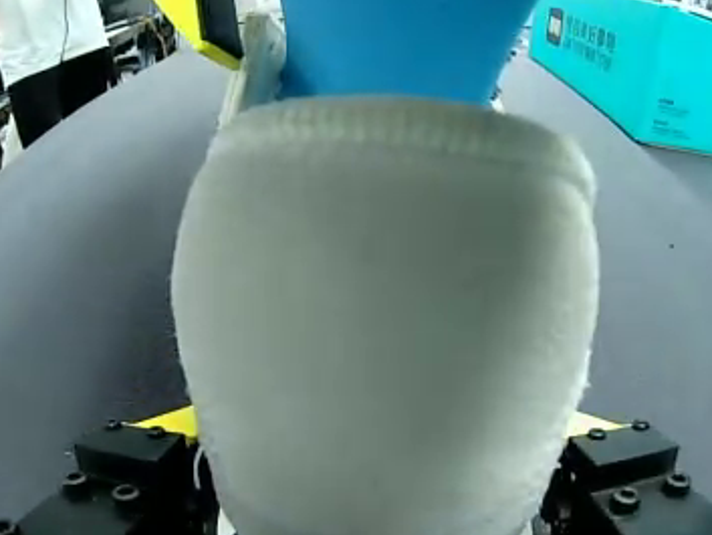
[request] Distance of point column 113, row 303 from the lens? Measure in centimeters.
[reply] 18.6 centimeters.
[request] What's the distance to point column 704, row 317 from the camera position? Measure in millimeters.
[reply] Somewhere near 163 millimeters.
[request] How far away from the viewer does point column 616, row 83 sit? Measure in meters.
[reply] Around 0.351 meters.
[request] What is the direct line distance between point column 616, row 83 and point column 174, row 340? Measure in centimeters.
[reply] About 45.1 centimeters apart.
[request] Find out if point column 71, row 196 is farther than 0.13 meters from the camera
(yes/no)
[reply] yes
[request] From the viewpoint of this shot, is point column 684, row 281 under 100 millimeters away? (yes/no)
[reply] no
